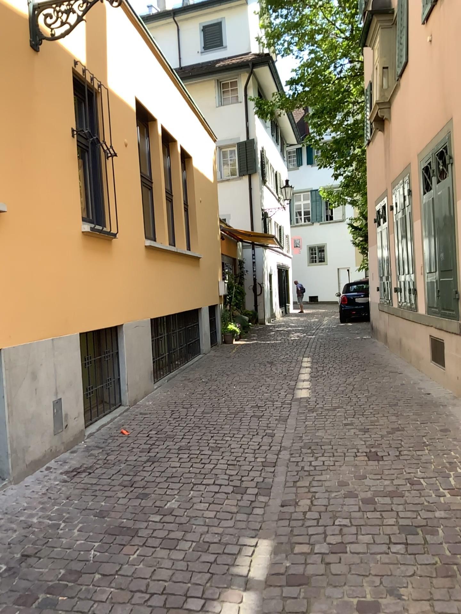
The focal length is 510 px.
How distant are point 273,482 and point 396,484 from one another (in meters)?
0.86

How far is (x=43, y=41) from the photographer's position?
4512 millimetres

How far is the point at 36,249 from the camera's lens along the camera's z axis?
14.0 ft

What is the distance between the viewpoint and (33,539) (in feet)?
9.84

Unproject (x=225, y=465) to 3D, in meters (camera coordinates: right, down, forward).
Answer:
(-0.05, 1.29, 4.13)

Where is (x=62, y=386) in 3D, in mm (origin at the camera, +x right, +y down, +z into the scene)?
(-1525, 731, 4613)

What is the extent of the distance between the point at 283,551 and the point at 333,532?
0.34 metres

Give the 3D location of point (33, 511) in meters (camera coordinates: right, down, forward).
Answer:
(-1.30, 1.36, 3.37)

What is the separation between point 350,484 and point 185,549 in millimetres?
1323

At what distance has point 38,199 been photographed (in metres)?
4.36

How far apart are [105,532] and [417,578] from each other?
176 cm

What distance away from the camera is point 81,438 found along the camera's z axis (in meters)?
4.83

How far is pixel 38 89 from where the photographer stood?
4473 millimetres

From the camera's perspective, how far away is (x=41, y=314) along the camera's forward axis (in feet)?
14.1

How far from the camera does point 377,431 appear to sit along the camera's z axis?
4.70 meters

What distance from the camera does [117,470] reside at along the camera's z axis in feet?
13.3
